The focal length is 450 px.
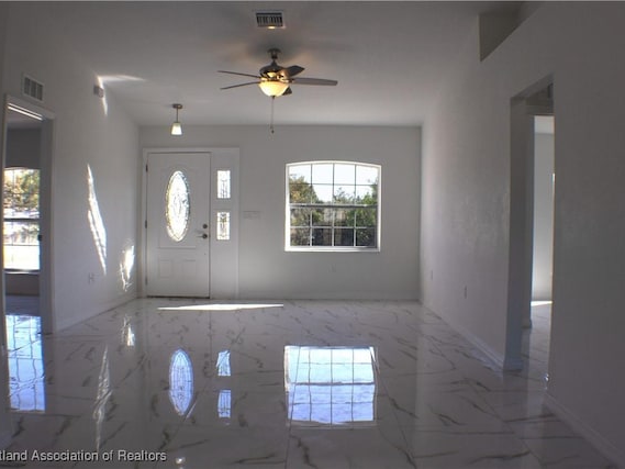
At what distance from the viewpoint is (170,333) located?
15.0ft

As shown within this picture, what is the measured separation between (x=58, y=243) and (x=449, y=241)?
4.06 metres

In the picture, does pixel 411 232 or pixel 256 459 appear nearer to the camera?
pixel 256 459

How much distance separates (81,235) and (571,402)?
187 inches

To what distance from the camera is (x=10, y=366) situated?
350 cm

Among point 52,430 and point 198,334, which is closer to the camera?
point 52,430

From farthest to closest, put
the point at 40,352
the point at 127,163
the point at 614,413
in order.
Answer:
the point at 127,163 → the point at 40,352 → the point at 614,413

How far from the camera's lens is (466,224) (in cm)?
441

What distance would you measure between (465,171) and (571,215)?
195 centimetres

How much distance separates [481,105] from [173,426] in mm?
3480

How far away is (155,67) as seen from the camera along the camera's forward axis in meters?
4.80

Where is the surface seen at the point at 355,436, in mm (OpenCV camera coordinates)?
(227, 1069, 2386)

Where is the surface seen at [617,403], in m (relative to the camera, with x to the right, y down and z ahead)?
(1.45, 0.80, 2.12)

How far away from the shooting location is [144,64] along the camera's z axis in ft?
15.5

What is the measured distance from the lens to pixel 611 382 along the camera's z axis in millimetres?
2170

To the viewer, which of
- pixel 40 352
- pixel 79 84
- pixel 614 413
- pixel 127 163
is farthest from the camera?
pixel 127 163

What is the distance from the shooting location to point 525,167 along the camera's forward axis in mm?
3398

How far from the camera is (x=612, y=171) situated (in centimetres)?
218

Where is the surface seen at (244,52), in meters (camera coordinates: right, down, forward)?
(-0.66, -1.77, 4.38)

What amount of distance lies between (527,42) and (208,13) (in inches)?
97.3

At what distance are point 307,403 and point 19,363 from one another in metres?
2.40

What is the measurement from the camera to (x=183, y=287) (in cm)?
672

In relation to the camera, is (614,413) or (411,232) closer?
(614,413)
